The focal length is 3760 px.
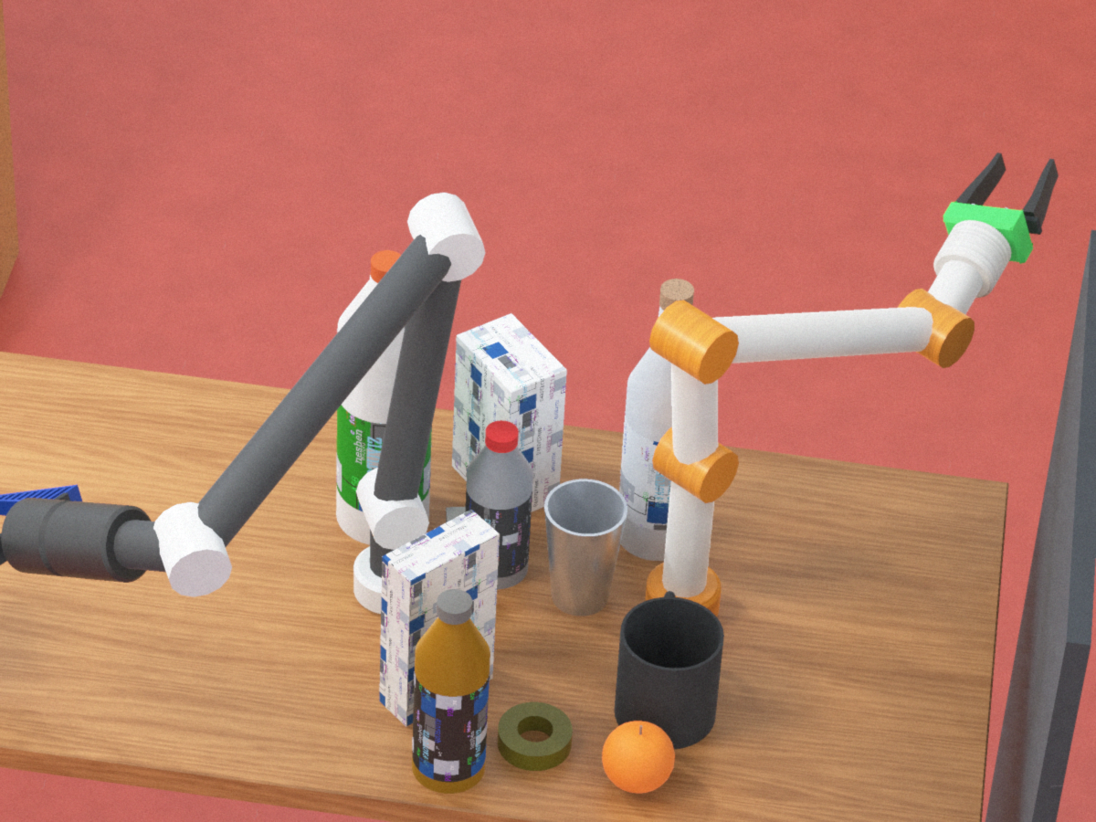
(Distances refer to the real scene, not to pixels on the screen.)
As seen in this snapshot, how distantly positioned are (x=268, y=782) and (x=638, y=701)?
333 mm

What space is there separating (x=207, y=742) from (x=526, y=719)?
0.930ft

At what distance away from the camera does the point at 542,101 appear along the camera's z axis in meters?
5.39

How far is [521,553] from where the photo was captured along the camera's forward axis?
3.47 metres

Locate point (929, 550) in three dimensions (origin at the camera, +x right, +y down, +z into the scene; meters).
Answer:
(0.361, 0.132, 3.554)

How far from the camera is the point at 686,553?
3.41 m

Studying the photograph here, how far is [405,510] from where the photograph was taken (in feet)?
11.08

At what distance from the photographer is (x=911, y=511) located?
359.4 centimetres

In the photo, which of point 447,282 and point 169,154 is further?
point 169,154

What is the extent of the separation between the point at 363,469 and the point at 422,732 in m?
0.31

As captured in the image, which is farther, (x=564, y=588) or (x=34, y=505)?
(x=564, y=588)

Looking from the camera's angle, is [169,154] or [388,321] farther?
[169,154]

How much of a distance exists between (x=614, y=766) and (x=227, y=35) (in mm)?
2422

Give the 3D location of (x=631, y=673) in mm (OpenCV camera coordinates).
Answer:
(74, 231, 3306)

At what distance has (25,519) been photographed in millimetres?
3144

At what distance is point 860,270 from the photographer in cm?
514.0

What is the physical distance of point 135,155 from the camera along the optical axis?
207.09 inches
